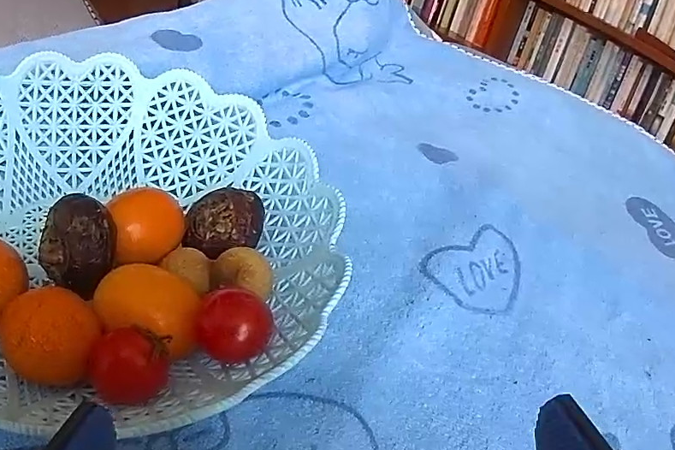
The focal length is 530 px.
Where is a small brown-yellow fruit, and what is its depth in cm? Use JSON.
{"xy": [242, 265], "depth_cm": 20.9}
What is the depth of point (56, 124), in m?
0.253
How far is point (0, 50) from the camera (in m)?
0.279
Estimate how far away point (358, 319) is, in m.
0.246
